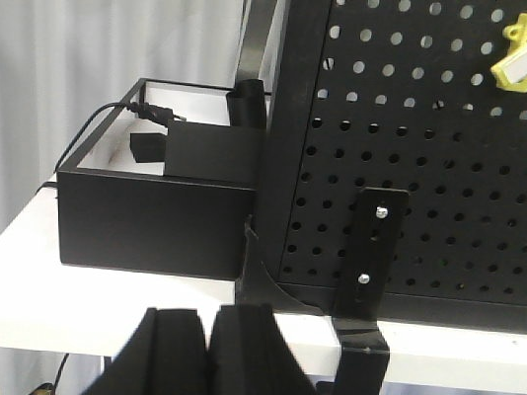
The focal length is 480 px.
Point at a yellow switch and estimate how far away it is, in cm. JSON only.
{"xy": [513, 73], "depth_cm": 23.9}
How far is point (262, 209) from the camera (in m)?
0.290
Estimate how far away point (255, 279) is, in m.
0.308
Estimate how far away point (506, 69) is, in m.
0.238
